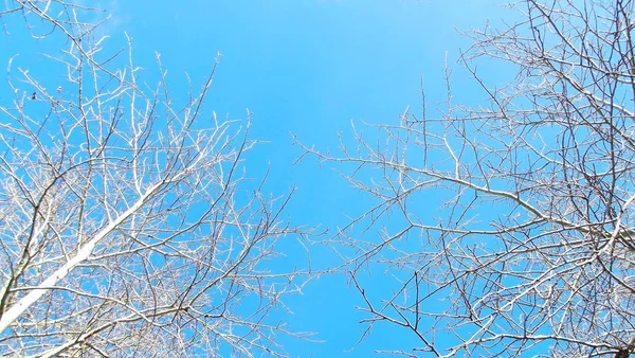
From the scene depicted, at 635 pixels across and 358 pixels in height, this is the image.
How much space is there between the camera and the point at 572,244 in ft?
9.35

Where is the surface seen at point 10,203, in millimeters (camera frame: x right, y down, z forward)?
(-3307, 268, 5125)

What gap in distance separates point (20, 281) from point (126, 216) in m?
1.48

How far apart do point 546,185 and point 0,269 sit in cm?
445

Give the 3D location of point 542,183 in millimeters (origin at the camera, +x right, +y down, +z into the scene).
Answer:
(1354, 29, 2869)

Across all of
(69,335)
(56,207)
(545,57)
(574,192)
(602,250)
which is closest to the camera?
(602,250)

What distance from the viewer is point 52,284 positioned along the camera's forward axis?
345cm

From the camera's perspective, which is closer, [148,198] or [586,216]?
[586,216]

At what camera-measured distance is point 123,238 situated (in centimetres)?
483

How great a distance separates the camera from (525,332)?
221 cm

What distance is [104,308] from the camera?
4.82 meters

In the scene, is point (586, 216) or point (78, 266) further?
point (78, 266)

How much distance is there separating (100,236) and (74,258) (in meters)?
0.30

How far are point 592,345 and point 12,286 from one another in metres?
3.54

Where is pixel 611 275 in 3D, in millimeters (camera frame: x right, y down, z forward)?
(1276, 421, 2070)

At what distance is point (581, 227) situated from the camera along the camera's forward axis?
2.37 meters

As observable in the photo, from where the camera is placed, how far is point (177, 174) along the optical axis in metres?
4.22

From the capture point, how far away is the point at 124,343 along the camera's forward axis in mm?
4414

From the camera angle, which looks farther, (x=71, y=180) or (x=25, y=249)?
(x=71, y=180)

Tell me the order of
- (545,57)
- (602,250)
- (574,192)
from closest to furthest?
1. (602,250)
2. (545,57)
3. (574,192)

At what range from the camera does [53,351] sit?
317 centimetres

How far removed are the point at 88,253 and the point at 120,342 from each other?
2.90ft

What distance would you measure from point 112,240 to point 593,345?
4315 mm
